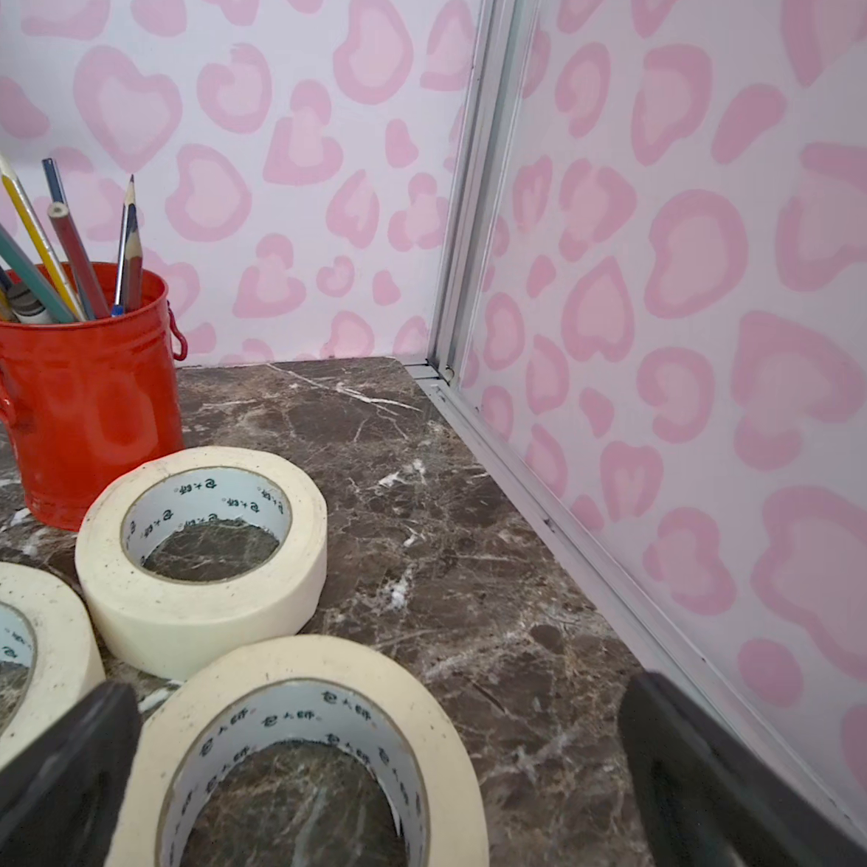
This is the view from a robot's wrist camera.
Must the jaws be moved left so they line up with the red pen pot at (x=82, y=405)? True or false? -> true
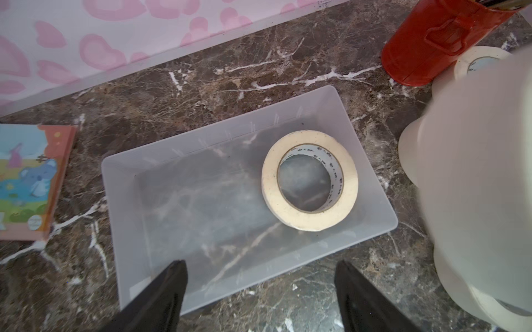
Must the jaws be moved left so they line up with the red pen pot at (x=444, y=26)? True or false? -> false
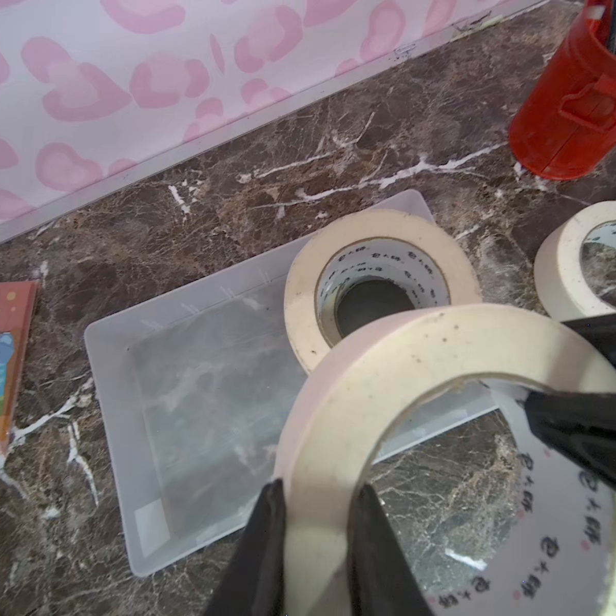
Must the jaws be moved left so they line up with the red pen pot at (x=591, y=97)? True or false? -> false
